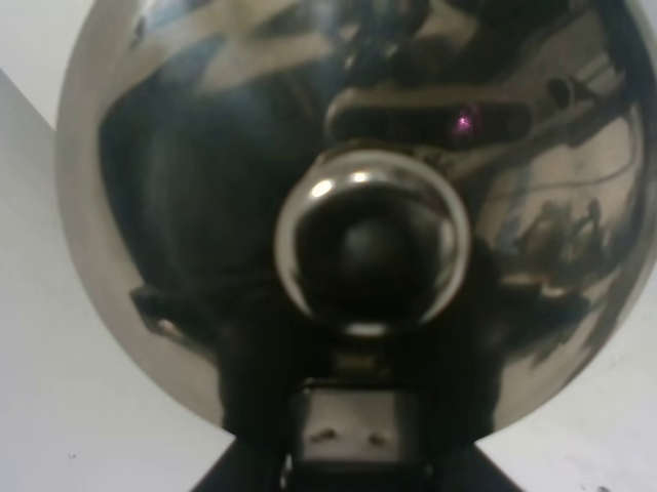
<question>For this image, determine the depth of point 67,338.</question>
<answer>about 40.3 cm</answer>
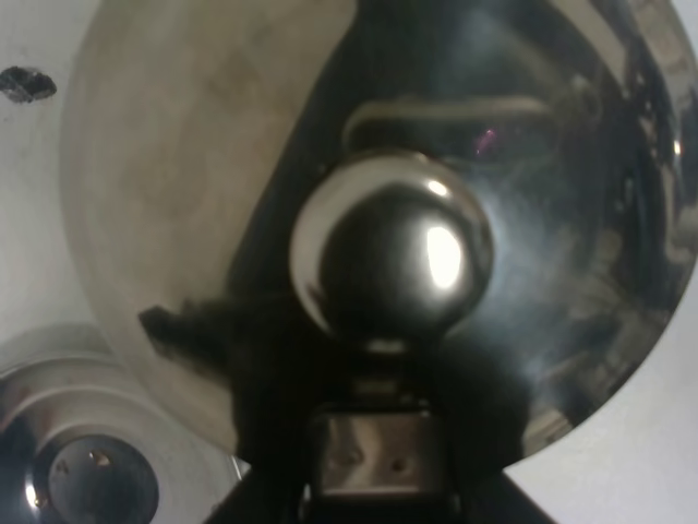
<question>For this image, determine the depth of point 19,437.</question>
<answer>about 20.0 cm</answer>
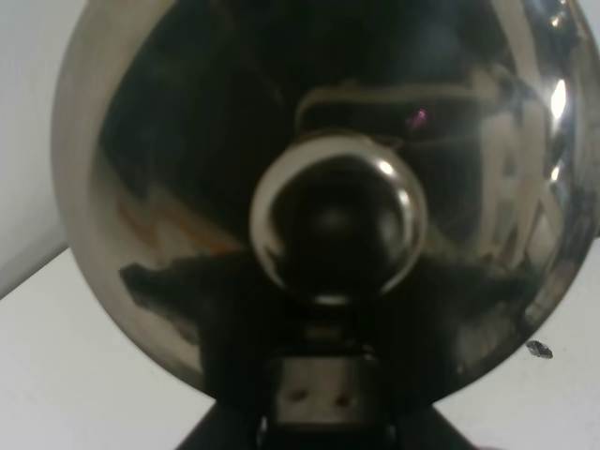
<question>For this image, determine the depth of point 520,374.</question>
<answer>about 37.4 cm</answer>
